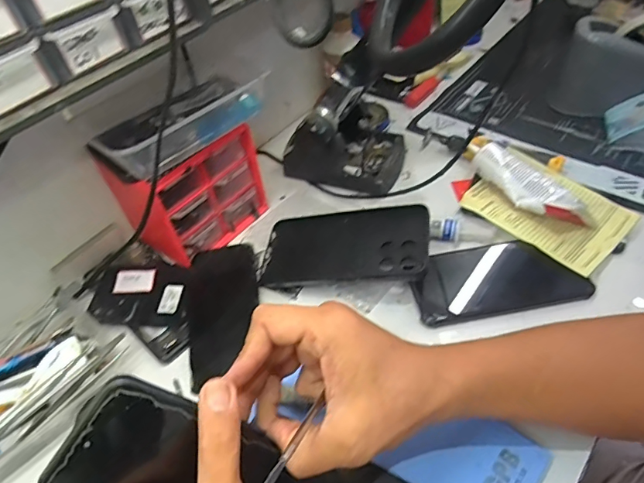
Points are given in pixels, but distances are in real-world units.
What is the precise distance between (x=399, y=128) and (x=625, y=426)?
441 mm

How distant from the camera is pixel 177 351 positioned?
0.43 meters

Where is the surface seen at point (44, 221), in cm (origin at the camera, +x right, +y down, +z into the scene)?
(-27.7, -2.0, 46.1)

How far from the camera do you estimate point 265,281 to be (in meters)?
0.47

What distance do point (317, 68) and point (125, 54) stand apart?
1.268ft

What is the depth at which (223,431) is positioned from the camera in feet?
0.79

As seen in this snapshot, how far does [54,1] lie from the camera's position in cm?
27.5

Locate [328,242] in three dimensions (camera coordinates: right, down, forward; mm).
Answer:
(7, 1, 472)

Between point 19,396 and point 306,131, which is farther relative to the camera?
point 306,131

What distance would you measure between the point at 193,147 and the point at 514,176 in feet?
1.10

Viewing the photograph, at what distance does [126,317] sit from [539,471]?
37.7 centimetres

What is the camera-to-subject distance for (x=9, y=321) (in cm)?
45.8

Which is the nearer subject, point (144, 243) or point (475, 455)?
point (475, 455)

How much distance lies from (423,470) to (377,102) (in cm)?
47.7

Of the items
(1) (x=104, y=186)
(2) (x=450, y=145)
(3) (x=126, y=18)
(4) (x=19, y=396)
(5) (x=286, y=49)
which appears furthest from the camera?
(5) (x=286, y=49)

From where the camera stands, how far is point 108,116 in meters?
0.46

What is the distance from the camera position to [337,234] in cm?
47.3

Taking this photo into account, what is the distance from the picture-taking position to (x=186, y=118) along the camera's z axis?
45.0cm

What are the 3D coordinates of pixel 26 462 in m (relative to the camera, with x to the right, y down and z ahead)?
(-0.236, 0.177, 0.369)

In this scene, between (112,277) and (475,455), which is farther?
(112,277)

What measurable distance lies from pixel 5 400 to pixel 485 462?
1.294 ft

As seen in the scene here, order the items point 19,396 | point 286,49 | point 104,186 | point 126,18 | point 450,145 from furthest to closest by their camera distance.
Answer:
point 286,49 → point 450,145 → point 104,186 → point 19,396 → point 126,18

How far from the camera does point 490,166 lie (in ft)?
1.67
